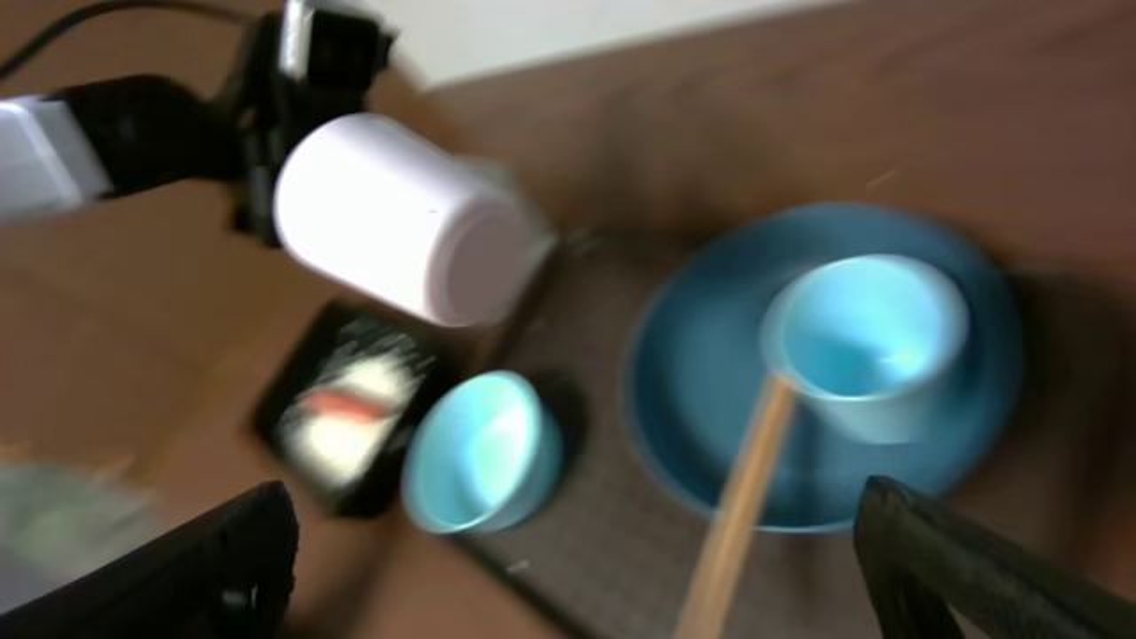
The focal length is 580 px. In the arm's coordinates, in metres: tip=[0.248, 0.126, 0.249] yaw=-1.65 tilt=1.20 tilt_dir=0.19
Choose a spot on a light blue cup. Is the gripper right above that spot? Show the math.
Light blue cup: pixel (487, 449)
Going straight down, the gripper lands: below the image
Offset right in the image ≈ -0.236 m
Offset up in the image ≈ 0.178 m
Image right, in the arm's axes = (cos(yaw), sin(yaw)) = (cos(-1.65), sin(-1.65)) = (-0.079, -0.997)
Image up, in the arm's axes = (-sin(yaw), cos(yaw)) = (0.997, -0.079)
Move = offset right × image right + offset up × image up = -0.236 × (-0.079, -0.997) + 0.178 × (0.997, -0.079) = (0.196, 0.221) m
Target = tip + move = (0.248, 0.126) + (0.196, 0.221) = (0.444, 0.347) m
Length of the move = √(0.196² + 0.221²) = 0.295 m
Lined up (within 0.02 m)? 0.295 ≥ 0.02, so no
